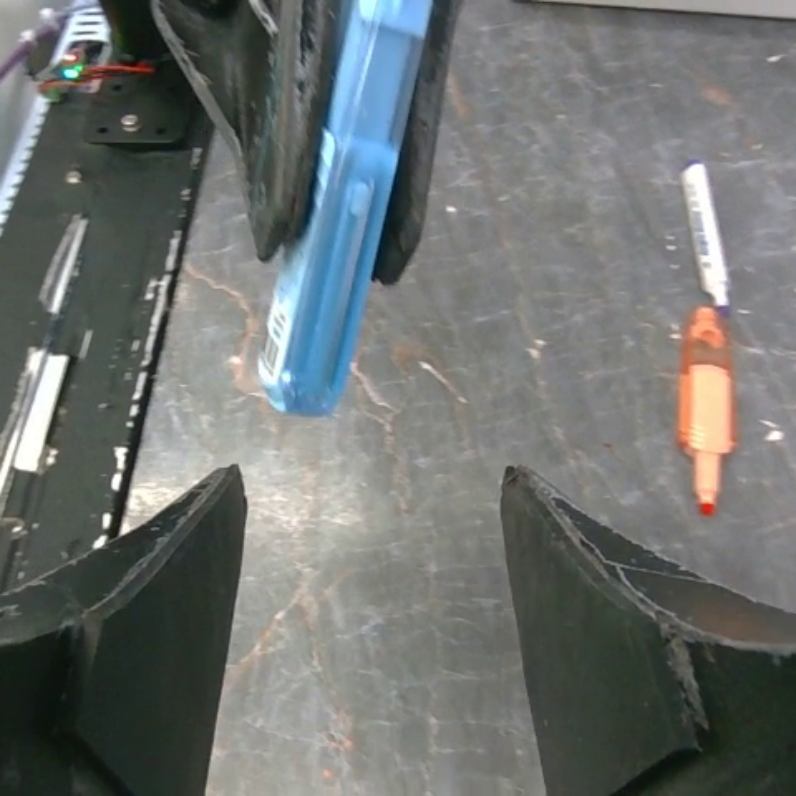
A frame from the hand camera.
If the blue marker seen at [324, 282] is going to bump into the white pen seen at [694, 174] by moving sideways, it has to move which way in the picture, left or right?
right
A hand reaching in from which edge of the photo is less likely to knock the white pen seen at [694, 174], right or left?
left
